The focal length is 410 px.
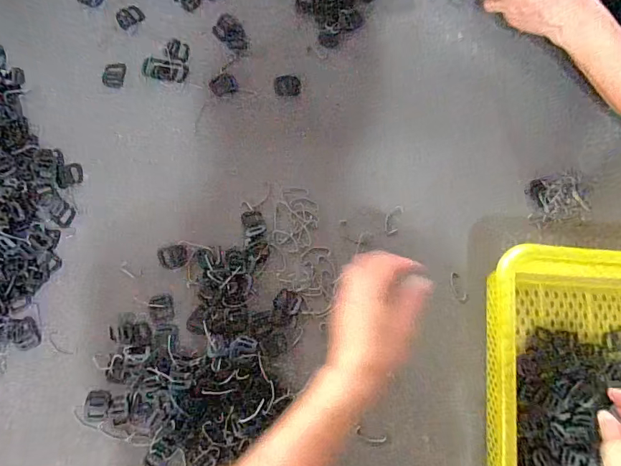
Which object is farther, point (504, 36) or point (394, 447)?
point (504, 36)

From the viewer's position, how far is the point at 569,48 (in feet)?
1.62

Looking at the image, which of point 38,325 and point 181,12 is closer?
point 38,325

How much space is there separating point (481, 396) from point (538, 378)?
2.83 inches

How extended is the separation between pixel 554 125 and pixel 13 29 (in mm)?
712

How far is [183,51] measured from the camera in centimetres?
53.5

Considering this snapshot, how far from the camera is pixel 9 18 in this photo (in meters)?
0.52

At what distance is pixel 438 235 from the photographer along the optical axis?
0.53 m

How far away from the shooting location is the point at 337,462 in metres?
0.47

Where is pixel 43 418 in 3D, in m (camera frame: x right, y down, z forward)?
(-0.307, 0.213, 0.472)

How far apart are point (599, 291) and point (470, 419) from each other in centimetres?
23.2

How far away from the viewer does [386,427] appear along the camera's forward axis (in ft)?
1.62

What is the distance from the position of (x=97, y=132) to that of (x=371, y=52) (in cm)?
36.9

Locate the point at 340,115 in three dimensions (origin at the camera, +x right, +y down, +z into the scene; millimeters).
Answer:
(39, -152, 532)

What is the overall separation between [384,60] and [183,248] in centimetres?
36.0

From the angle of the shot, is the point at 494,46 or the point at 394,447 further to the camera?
the point at 494,46

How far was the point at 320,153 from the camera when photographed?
52.3cm

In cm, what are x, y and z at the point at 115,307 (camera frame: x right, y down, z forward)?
(-22.8, 8.8, 48.3)

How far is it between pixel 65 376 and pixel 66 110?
1.054 feet

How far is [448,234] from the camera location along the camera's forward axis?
0.53 m

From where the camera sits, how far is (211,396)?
0.47 metres
